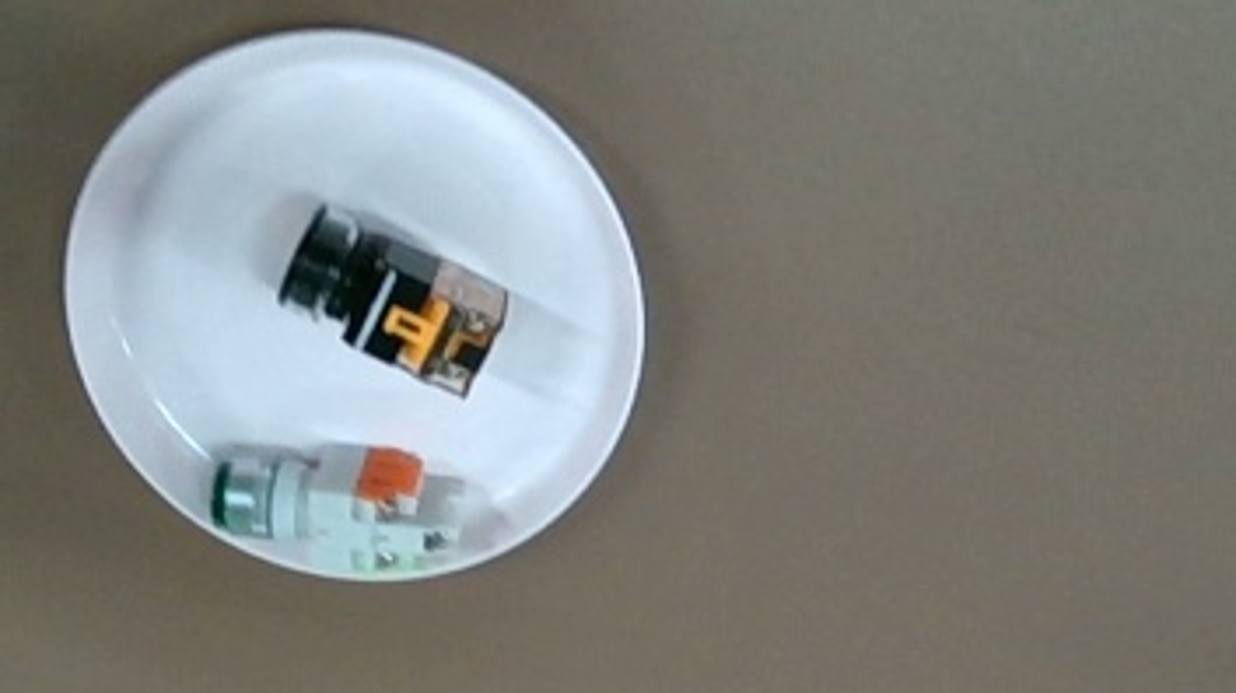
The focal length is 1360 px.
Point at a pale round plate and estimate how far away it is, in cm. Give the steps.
Position in the image: (372, 124)
Edges: (68, 302), (642, 302)
Apparent span = 642 - 68 = 574 px
True span ≈ 18.4 cm
Depth = focal length * true span / apparent span = 1360 * 18.4 / 574 = 43.6 cm
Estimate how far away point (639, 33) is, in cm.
40.7
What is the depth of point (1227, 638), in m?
0.501
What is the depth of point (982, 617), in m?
0.498
